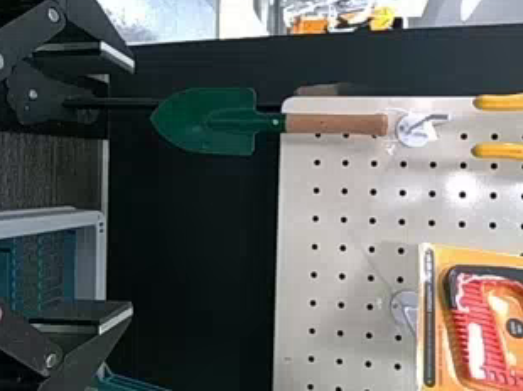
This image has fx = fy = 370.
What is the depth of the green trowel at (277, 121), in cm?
32.3
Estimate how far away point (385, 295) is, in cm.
36.2
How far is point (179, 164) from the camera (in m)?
0.464
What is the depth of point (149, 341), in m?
0.463
